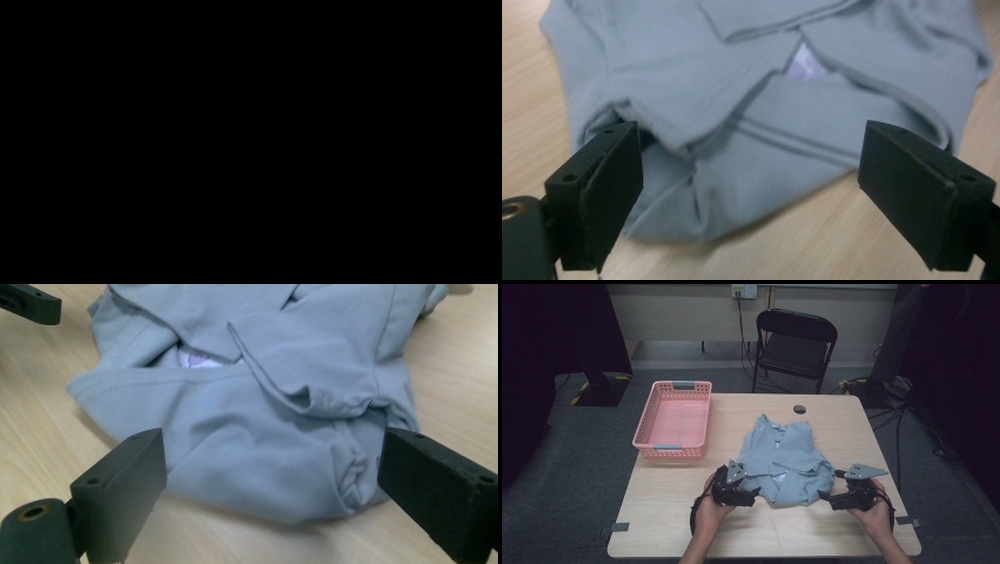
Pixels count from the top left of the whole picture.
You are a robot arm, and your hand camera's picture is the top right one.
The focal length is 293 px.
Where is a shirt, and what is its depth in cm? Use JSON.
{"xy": [759, 91], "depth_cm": 15.4}
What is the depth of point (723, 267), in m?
0.125
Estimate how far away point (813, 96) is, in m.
0.153
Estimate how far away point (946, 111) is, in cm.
13.7
